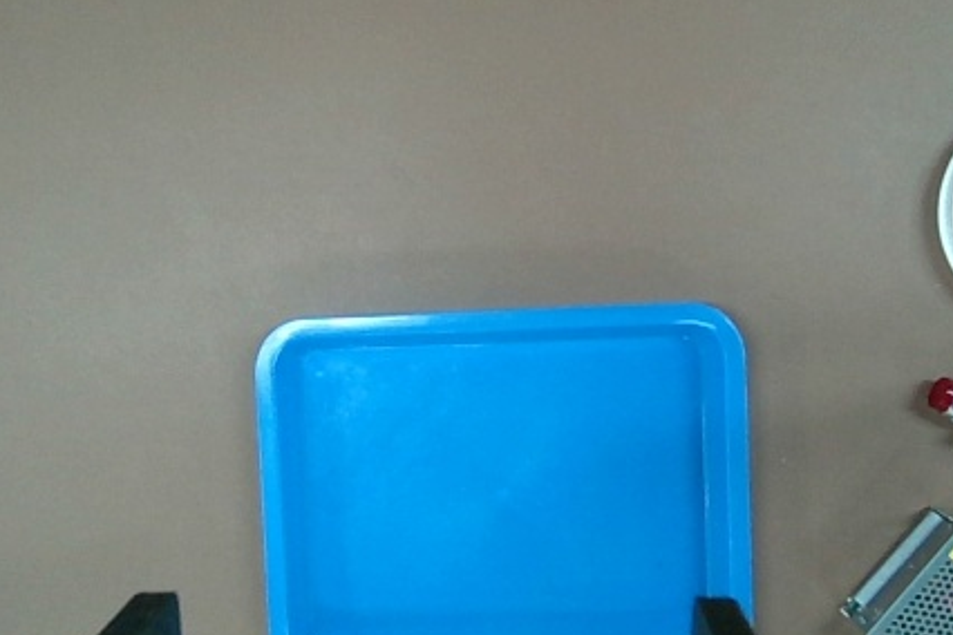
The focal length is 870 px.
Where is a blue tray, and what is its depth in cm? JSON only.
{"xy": [506, 493], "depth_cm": 62.0}
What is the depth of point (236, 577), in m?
0.63
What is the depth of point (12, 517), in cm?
64.2
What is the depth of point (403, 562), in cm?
62.5
